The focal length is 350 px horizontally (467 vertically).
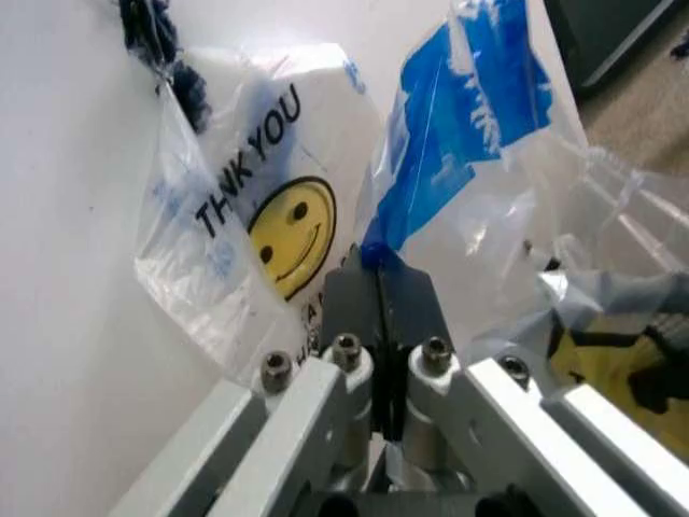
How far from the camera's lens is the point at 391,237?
132mm

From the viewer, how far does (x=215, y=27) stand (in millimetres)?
359

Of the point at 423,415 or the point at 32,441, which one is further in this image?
the point at 32,441

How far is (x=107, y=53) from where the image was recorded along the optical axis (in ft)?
1.06

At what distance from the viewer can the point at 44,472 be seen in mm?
332

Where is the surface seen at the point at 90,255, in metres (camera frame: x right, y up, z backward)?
(-0.242, 0.004, -0.332)

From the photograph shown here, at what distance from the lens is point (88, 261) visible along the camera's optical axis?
0.33 meters

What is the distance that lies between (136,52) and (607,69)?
3.040 ft

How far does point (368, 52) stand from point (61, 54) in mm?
315

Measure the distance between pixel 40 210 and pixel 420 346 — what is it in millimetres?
368

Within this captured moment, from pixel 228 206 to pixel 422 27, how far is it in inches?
12.68

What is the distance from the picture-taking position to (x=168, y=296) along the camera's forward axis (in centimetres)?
32.1

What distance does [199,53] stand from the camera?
0.35m

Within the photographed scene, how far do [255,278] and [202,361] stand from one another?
0.333ft

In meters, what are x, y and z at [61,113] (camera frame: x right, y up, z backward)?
(-0.254, 0.100, -0.313)

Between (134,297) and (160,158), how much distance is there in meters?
0.11

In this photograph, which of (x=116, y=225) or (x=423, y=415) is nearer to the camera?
(x=423, y=415)

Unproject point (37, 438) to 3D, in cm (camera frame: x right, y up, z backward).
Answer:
(-28.8, -12.5, -32.7)

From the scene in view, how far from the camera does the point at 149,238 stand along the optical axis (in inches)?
12.63

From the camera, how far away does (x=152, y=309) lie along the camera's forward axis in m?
0.36

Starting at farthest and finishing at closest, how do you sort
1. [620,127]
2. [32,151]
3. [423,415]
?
1. [620,127]
2. [32,151]
3. [423,415]

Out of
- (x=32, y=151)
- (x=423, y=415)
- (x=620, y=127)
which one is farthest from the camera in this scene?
(x=620, y=127)
